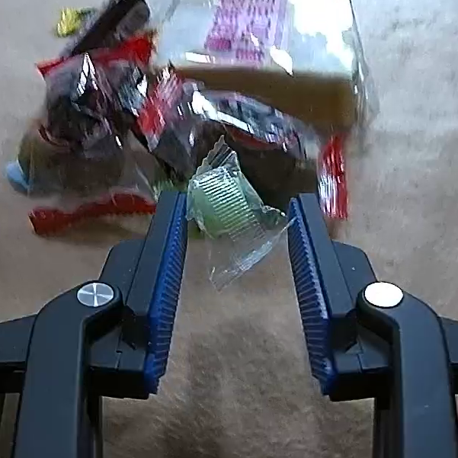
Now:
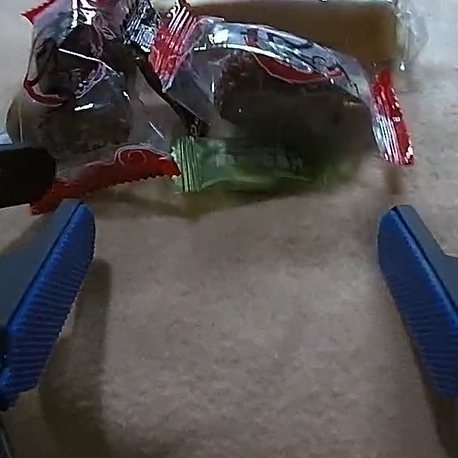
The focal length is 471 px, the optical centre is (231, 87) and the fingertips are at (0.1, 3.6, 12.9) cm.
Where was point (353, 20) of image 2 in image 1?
[315, 91]
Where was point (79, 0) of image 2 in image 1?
[89, 66]
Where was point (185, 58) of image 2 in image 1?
[169, 121]
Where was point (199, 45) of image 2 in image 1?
[180, 111]
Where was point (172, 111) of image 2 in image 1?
[156, 162]
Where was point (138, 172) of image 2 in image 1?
[125, 209]
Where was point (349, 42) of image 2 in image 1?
[312, 109]
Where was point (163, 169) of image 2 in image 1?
[147, 209]
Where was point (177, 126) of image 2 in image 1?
[159, 174]
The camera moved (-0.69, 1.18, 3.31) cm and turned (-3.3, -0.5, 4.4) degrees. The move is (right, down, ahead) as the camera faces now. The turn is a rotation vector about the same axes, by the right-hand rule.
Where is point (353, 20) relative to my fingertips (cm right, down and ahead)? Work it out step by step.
Match in image 1: (315, 91)
Lens distortion: small
With the camera's turn undone = (315, 91) rotated by (3.3, 0.5, -4.4) degrees = (318, 57)
Disparity in y = 57 - 20 = 37 px
Pixels from centre = 57 - 87 = -30 px
Depth = (focal length × move down - pixels from centre × move ahead) / disparity = (471 × 1.18 - (-30) × 3.31) / 37 = (555.78 - (-99.3)) / 37 = 655.08 / 37 = 17.7 cm
Right of the camera = (x - centre x) × depth / focal length = (353 - 231) × 17.7 / 471 = 4.6 cm
Down from the camera = (y - centre y) × depth / focal length = (20 - 87) × 17.7 / 471 = -2.5 cm
Offset = (right, down, depth) - fingertips = (4.6, -2.5, 17.7) - (0.1, 3.6, 12.9) = (4.5, -6.1, 4.8) cm
Is that point where the fingertips would close? no
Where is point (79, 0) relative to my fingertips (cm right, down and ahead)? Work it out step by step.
Match in image 1: (89, 66)
Lens distortion: small
With the camera's turn undone = (89, 66) rotated by (3.3, 0.5, -4.4) degrees = (91, 50)
Disparity in y = 50 - 0 = 50 px
Pixels from centre = 50 - 87 = -37 px
Depth = (focal length × move down - pixels from centre × move ahead) / disparity = (471 × 1.18 - (-37) × 3.31) / 50 = (555.78 - (-122.47)) / 50 = 678.25 / 50 = 13.6 cm
Right of the camera ≈ -4.6 cm
Down from the camera ≈ -2.7 cm
Offset = (right, down, depth) - fingertips = (-4.6, -2.7, 13.6) - (0.1, 3.6, 12.9) = (-4.7, -6.3, 0.7) cm
Is that point where the fingertips would close? no
